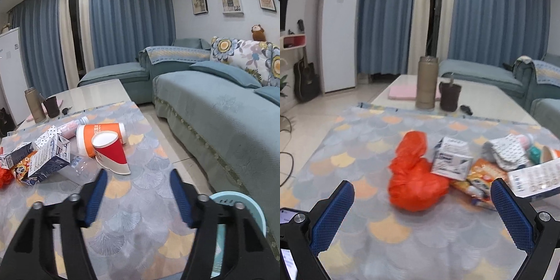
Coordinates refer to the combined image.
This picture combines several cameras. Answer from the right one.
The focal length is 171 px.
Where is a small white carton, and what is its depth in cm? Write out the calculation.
Position in the image: (452, 158)
Edges: (435, 153), (472, 163)
Size in the image = sqrt((472 - 435)^2 + (163 - 153)^2) = 38 px
Real size ≈ 6.0 cm
Distance = focal length * real size / size in the image = 171 * 6.0 / 38 = 27.0 cm
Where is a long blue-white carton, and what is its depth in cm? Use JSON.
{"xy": [545, 178], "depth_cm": 22.4}
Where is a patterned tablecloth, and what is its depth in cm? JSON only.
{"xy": [395, 242], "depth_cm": 19.0}
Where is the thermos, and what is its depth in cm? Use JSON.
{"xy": [427, 82], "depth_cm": 55.0}
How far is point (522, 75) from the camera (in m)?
1.220
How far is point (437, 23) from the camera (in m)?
1.965
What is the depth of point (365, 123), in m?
0.469
